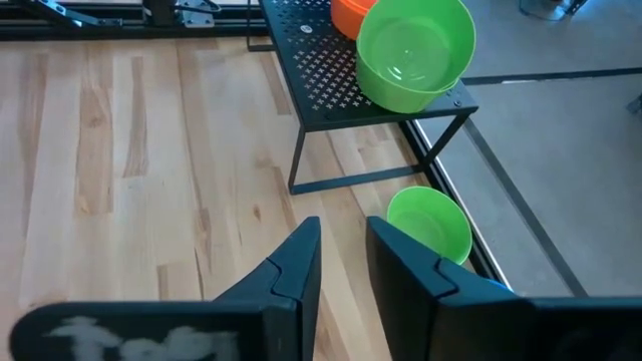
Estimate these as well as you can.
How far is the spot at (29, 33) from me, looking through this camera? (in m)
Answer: 0.508
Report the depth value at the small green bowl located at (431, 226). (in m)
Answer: 0.476
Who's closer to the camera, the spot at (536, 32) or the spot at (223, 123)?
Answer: spot at (223, 123)
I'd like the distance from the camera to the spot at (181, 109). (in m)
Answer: 0.504
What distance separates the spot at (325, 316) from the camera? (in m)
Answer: 0.387
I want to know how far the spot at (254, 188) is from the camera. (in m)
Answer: 0.457
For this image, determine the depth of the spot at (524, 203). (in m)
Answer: 1.667
